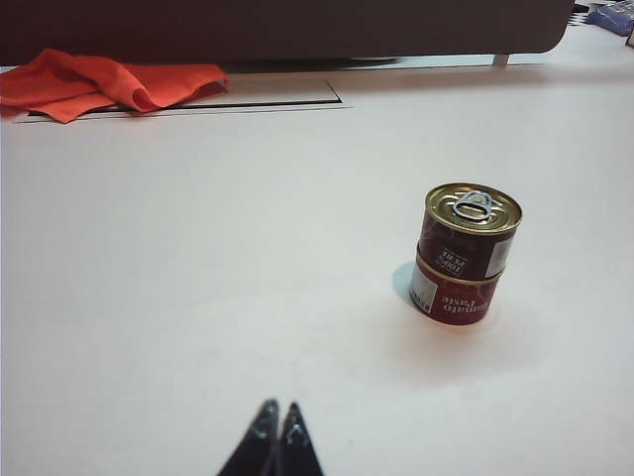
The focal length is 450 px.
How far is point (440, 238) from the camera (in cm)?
26.0
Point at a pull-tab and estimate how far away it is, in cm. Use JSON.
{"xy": [476, 200], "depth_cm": 27.2}
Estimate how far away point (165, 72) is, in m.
0.62
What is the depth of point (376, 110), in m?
0.59
